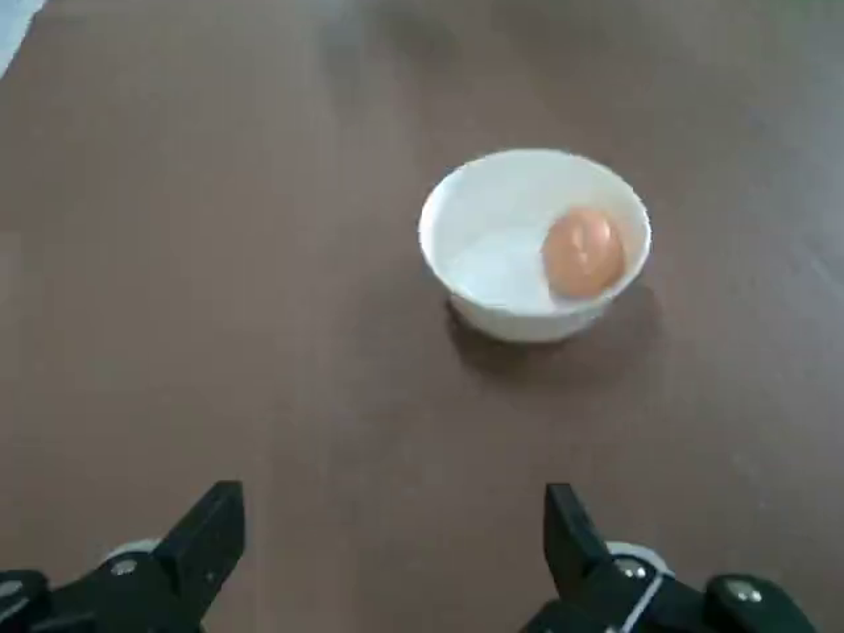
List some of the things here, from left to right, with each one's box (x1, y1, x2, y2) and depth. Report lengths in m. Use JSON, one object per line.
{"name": "white bowl", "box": [418, 149, 651, 342], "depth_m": 0.291}
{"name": "brown egg", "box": [542, 206, 624, 299], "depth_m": 0.271}

